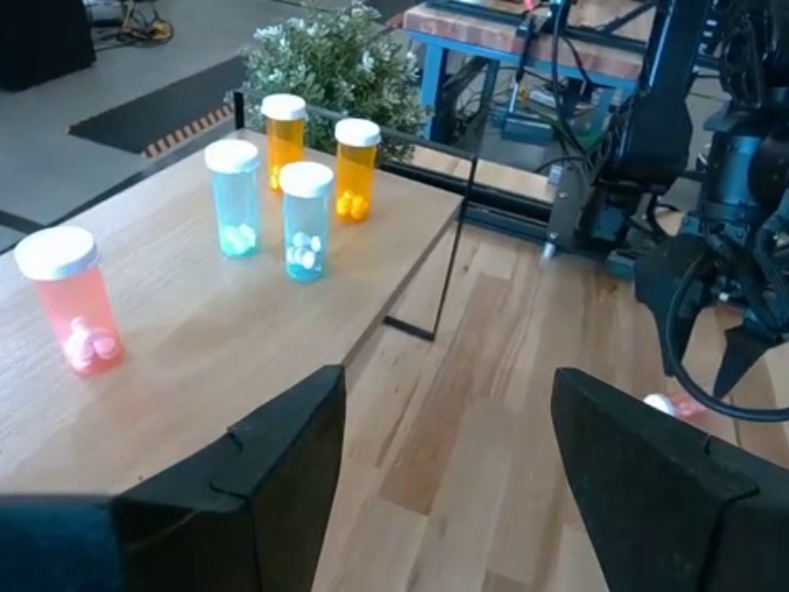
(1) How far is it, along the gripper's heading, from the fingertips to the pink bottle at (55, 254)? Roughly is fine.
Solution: 10 cm
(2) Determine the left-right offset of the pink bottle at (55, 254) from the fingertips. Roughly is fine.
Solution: left 14 cm
